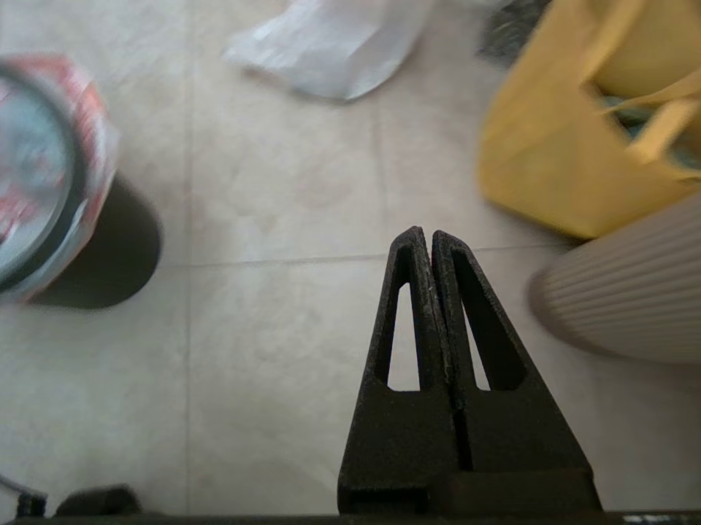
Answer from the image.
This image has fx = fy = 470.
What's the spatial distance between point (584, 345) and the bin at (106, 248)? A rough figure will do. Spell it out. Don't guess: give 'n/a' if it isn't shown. six hundred forty-three millimetres
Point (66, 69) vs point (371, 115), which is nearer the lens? point (66, 69)
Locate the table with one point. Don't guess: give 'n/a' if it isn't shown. n/a
